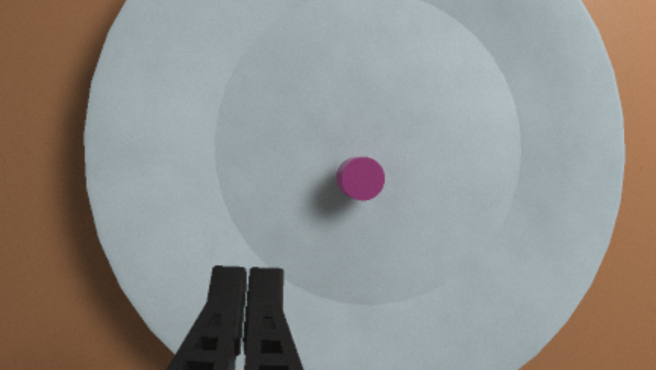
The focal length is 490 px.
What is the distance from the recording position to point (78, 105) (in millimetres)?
214

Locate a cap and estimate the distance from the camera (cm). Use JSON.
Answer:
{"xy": [361, 178], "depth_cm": 21.2}

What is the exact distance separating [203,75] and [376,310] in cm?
13.9

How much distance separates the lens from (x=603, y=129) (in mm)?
229

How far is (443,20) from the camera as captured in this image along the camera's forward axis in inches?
9.10

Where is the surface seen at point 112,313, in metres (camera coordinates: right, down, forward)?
(-0.106, 0.065, 0.221)

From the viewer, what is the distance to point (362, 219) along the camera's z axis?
9.09 inches

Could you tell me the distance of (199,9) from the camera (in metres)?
0.206

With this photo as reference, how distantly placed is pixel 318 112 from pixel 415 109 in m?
0.047

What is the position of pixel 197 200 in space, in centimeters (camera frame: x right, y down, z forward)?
(-5.9, 0.7, 21.7)

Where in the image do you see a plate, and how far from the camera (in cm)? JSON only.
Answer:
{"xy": [331, 78], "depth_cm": 22.5}

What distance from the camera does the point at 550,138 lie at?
0.778 ft

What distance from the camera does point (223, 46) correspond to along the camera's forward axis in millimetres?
215

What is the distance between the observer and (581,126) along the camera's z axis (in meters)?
0.233
